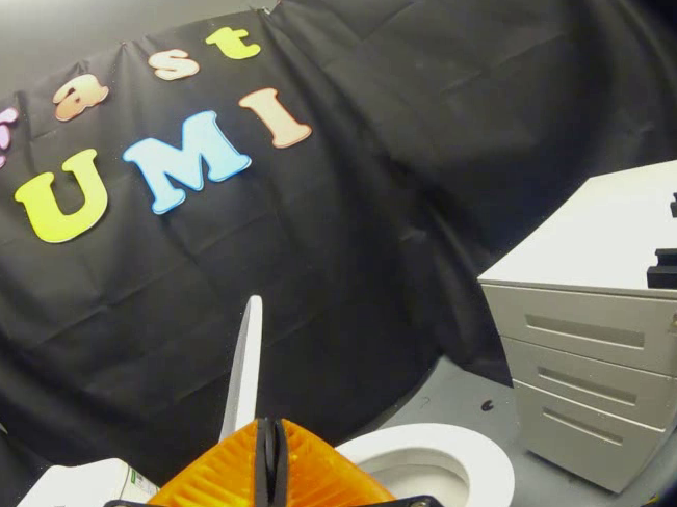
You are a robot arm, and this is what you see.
the surface at [113, 183]/the surface at [343, 288] farther from lens:
the surface at [343, 288]
the surface at [72, 126]/the surface at [318, 123] farther from lens:
the surface at [318, 123]
the surface at [174, 106]/the surface at [140, 371] farther from lens:
the surface at [174, 106]
the surface at [509, 416] distance from lens:
966mm
direct distance the surface at [343, 288]–the surface at [140, 371]:
744mm
straight-line distance the surface at [72, 126] to the surface at [113, 183]:
342mm
point-to-point distance the surface at [509, 416]–the surface at [174, 106]:
1720mm
